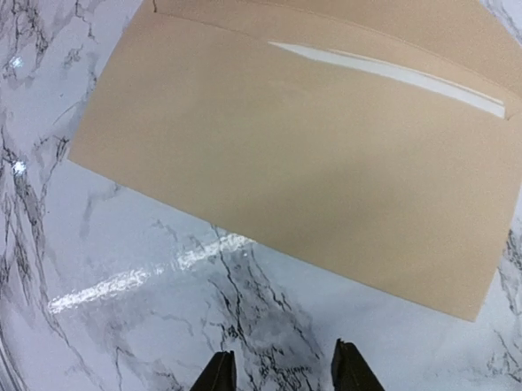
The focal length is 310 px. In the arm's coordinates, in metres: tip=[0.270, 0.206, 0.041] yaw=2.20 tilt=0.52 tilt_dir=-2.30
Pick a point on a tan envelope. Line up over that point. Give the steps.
Tan envelope: pixel (350, 134)
Where the gripper would land: (285, 335)
Offset right in the image ≈ 0.029 m
Offset up in the image ≈ 0.084 m
Image right, in the arm's axes = (cos(yaw), sin(yaw)) = (cos(2.20), sin(2.20)) = (-0.589, 0.808)
Image up, in the arm's axes = (-sin(yaw), cos(yaw)) = (-0.808, -0.589)
Move = offset right × image right + offset up × image up = 0.029 × (-0.589, 0.808) + 0.084 × (-0.808, -0.589) = (-0.085, -0.026) m
Goal = tip + move = (0.270, 0.206) + (-0.085, -0.026) = (0.185, 0.180) m
Distance to move = √((-0.085)² + (-0.026)²) = 0.089 m
Lined up before the move (within 0.02 m)? 0.089 ≥ 0.02, so no
